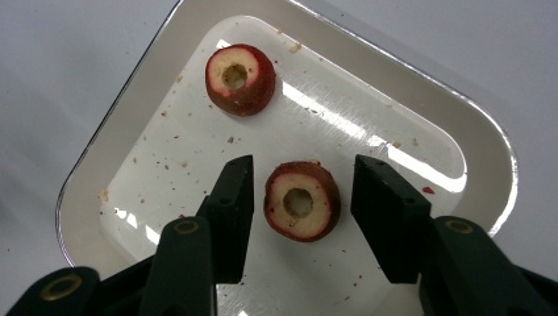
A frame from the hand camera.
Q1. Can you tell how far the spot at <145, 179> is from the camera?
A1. 14.2 cm

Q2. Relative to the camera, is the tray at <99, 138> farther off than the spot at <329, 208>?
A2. yes

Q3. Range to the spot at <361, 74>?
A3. 11.8 cm

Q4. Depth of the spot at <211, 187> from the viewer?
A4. 13.3 cm

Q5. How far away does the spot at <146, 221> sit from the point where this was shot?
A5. 14.0 cm

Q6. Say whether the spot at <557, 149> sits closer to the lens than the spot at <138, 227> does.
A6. yes

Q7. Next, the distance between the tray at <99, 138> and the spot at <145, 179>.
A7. 2.8 cm

